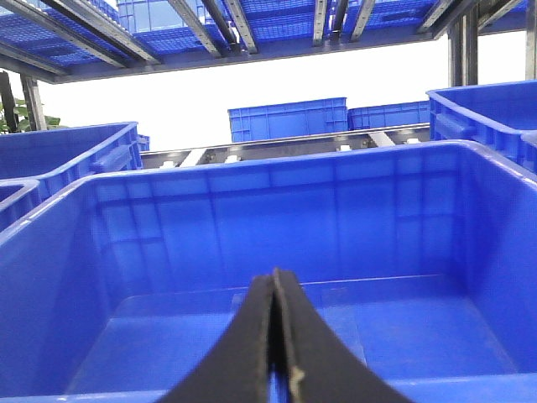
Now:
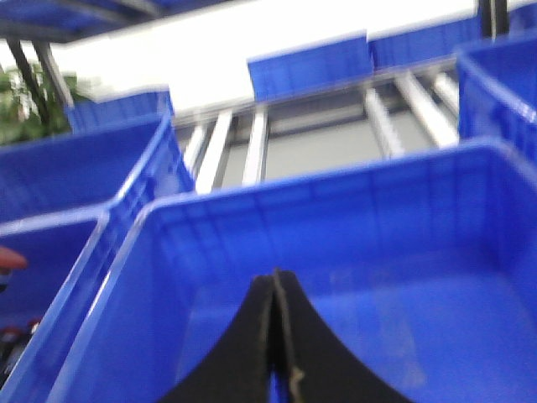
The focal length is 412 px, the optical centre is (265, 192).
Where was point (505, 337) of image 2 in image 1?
[471, 361]
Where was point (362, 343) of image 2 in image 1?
hidden
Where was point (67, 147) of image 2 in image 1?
[20, 142]
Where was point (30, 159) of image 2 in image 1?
out of view
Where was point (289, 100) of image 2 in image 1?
[265, 141]
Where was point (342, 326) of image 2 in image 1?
hidden
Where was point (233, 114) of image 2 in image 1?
[208, 149]
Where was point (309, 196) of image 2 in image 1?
[265, 185]
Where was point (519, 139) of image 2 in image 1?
hidden
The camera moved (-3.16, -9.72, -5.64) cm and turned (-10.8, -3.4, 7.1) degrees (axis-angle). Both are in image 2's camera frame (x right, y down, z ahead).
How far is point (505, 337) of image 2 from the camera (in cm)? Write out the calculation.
In image 1: (471, 361)
Lens distortion: small
With the camera's turn undone = (471, 361) rotated by (10.8, 3.4, -7.1) degrees = (505, 253)
Disparity in y = 253 − 337 = -84 px
Pixels from centre = 253 − 192 = 61 px
Depth = (focal length × move down − pixels from centre × move ahead) / disparity = (412 × (-9.72) − 61 × (-5.64)) / (-84) = (-4004.64 − (-344.04)) / (-84) = -3660.6 / (-84) = 43.6 cm
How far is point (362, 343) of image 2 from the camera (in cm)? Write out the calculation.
In image 1: hidden, so can't triangulate
Depth ≈ 46.9 cm
